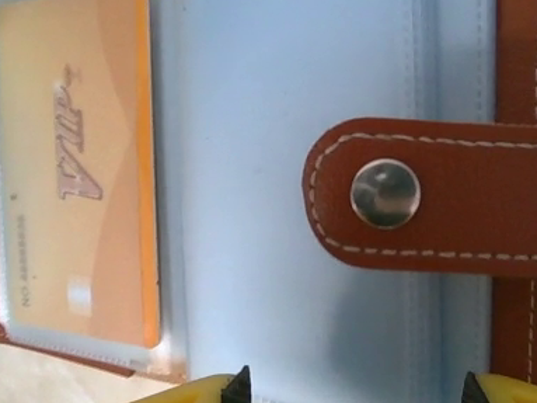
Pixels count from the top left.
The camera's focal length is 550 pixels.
**A lid slides in horizontally and hides the snap stud only after hiding the orange credit card at pixel x=79, y=188. From which side of the image does it enter: right or left?**
left

**Which horizontal direction in the camera image points from the orange credit card at pixel x=79, y=188 toward the snap stud: left or right?**
right

**Moving the snap stud and the orange credit card at pixel x=79, y=188 only sideways so that one eclipses the other as seen from the camera, which gets eclipsed, the snap stud or the orange credit card at pixel x=79, y=188?**
the orange credit card

